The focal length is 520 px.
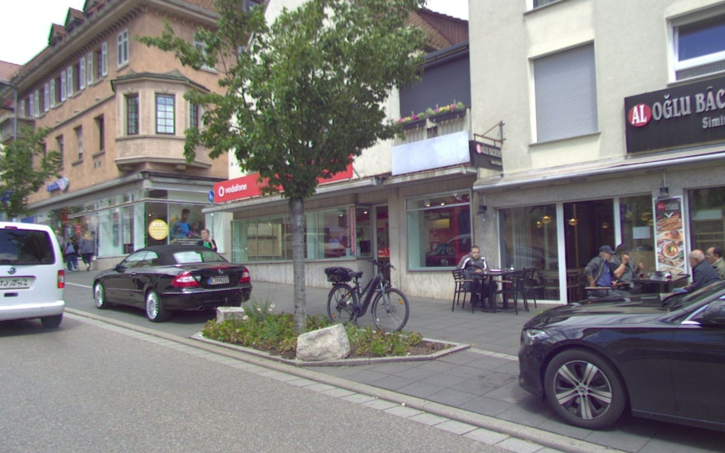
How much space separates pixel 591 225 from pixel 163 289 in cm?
1202

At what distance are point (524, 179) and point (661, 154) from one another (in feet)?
8.45

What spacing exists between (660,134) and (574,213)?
6.30 meters

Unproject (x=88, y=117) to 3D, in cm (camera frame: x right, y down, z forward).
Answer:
(-1224, -477, 2479)

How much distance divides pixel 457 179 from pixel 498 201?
1331 mm

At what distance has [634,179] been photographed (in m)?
9.21

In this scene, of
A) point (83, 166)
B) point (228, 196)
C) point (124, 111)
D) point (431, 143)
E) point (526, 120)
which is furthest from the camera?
point (83, 166)

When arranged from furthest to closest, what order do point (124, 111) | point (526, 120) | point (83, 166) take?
point (83, 166)
point (124, 111)
point (526, 120)

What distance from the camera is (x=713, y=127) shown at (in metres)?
8.20

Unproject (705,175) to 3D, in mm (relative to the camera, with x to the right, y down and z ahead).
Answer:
(5767, -835, 8364)

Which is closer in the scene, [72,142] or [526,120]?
[526,120]

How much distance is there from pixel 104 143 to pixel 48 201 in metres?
6.99

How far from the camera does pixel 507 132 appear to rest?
36.2 ft

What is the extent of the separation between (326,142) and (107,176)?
1826 cm

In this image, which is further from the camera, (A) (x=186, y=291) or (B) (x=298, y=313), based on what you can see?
(B) (x=298, y=313)

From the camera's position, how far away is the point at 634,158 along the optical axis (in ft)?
30.2

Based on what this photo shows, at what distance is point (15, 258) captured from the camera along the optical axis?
897cm

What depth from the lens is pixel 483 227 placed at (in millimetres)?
11370

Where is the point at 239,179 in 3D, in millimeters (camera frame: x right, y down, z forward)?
(-4212, -1602, 18701)

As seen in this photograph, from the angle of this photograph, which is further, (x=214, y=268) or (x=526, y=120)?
(x=526, y=120)

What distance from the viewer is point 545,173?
10.4 metres

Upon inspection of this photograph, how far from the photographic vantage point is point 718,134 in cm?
817

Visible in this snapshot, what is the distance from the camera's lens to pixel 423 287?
42.1 ft
